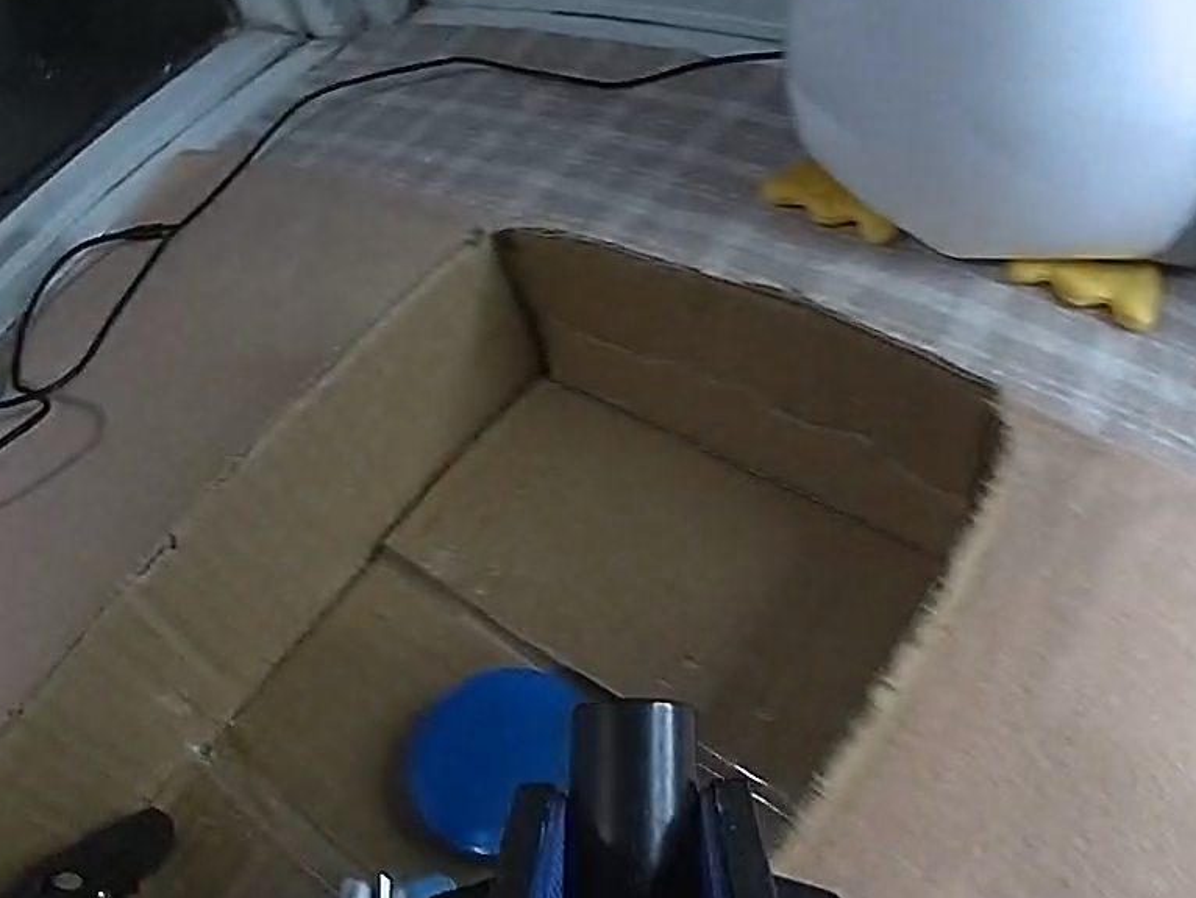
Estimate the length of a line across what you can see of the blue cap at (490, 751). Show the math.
True span ≈ 5.1 cm
Opposite edges: (421, 821), (565, 678)
Span in the image = sqrt((565 - 421)^2 + (821 - 678)^2) = 203 px
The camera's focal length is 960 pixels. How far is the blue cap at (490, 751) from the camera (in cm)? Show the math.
Depth = focal length * true span / span in the image = 960 * 5.1 / 203 = 24.1 cm
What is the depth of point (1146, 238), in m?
0.274
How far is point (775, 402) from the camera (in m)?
0.260
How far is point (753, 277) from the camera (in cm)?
33.6
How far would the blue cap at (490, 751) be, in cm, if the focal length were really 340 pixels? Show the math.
Depth = focal length * true span / span in the image = 340 * 5.1 / 203 = 8.5 cm
